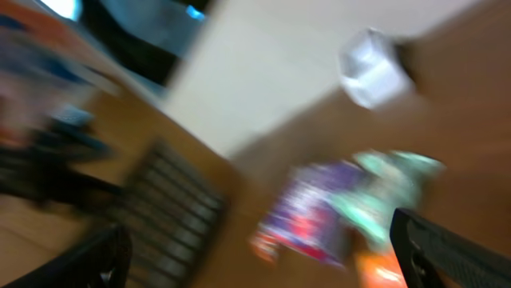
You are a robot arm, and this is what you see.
Does the teal wrapper near x=400, y=170 sit sideways between the purple snack pack near x=300, y=225 and the image's right edge?
A) no
B) yes
B)
With zero at the image's left edge, would a horizontal ruler reading at the purple snack pack near x=300, y=225 exceed one at the teal wrapper near x=400, y=170?
A) no
B) yes
A)
